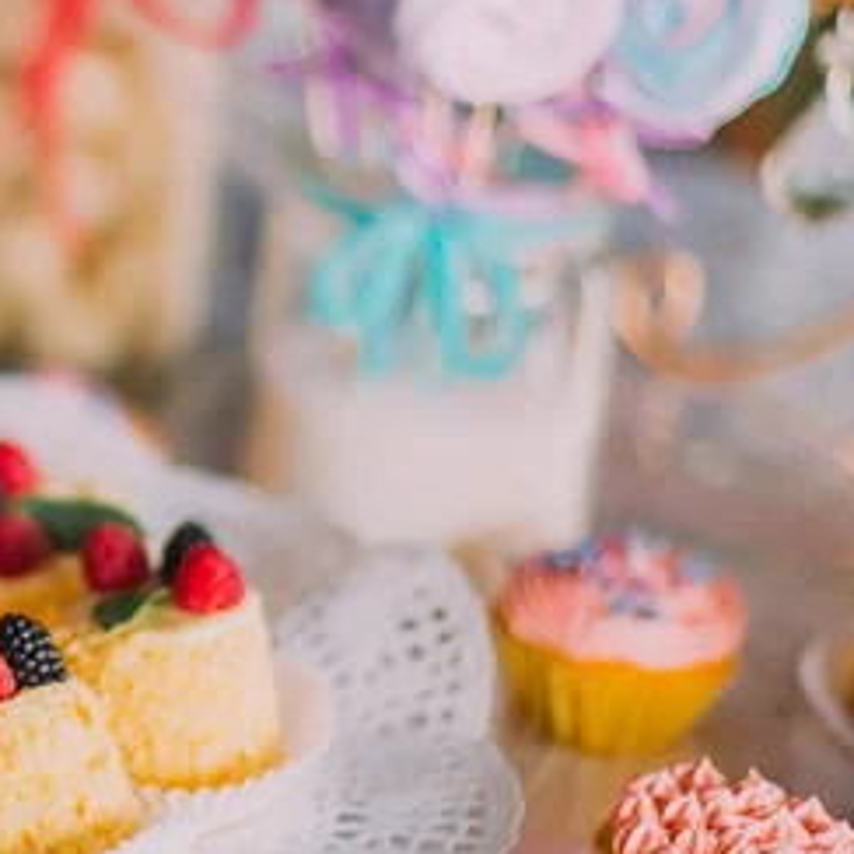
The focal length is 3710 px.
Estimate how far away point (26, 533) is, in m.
0.87
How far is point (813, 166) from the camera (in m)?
0.97
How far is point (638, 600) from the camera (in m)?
0.88
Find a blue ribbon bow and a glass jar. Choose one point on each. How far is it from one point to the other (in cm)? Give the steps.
Blue ribbon bow: at (432, 281), depth: about 94.5 cm
Glass jar: at (68, 194), depth: about 107.1 cm
Difference in the image plane: about 9.5 cm
Depth difference = 107.1 - 94.5 = 12.6 cm
Total distance = sqrt(difference in the image plane^2 + depth difference^2) = sqrt(9.5^2 + 12.6^2) = 15.8 cm
